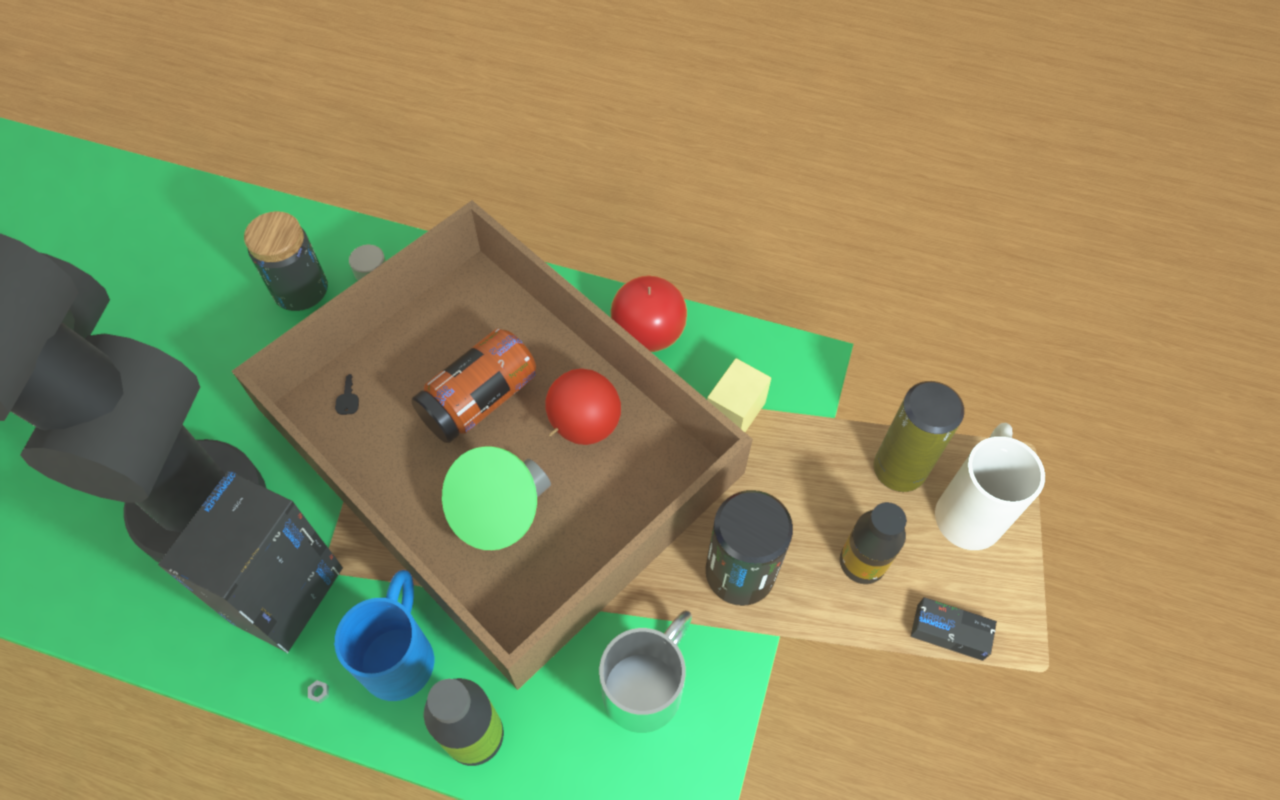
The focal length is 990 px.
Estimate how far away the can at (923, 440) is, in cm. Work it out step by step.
True size ≈ 5.1 cm
Opposite edges: (893, 421), (942, 452)
Size in the image = √((942 - 893)² + (452 - 421)²) = 58 px
Depth = focal length × true size / size in the image = 990 × 5.1 / 58 = 87.1 cm
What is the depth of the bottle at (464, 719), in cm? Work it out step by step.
True size ≈ 4.9 cm
Opposite edges: (440, 744), (487, 697)
Size in the image = √((487 - 440)² + (744 - 697)²) = 66 px
Depth = focal length × true size / size in the image = 990 × 4.9 / 66 = 73.5 cm
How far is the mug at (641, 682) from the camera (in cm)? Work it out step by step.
True size ≈ 8.6 cm
Opposite edges: (636, 732), (647, 628)
Size in the image = √((647 - 636)² + (732 - 628)²) = 105 px
Depth = focal length × true size / size in the image = 990 × 8.6 / 105 = 81.1 cm
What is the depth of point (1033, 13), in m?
2.618
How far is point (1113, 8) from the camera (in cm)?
262.9
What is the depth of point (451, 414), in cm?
94.8
